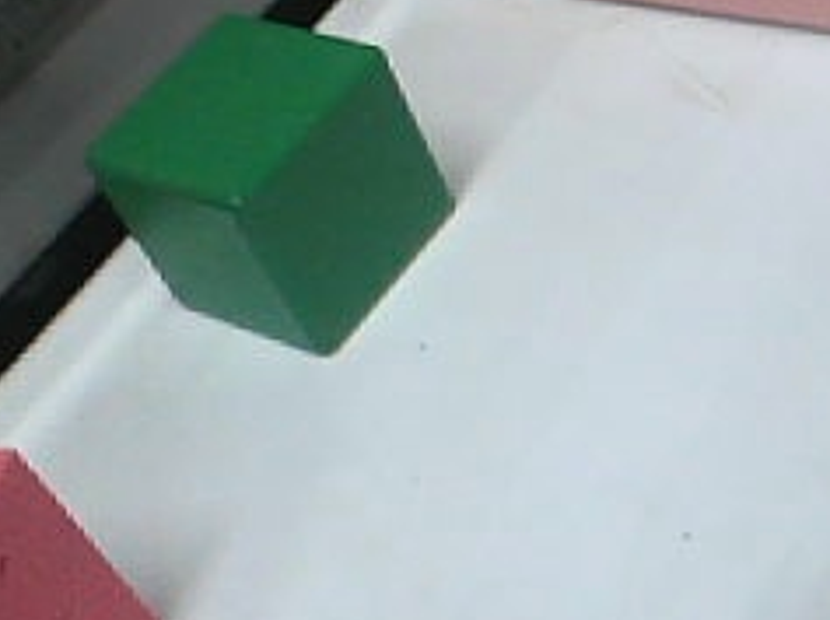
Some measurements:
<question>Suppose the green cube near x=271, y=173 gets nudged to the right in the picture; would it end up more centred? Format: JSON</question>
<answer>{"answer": "yes"}</answer>
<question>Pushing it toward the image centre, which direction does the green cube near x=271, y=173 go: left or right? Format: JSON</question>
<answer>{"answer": "right"}</answer>
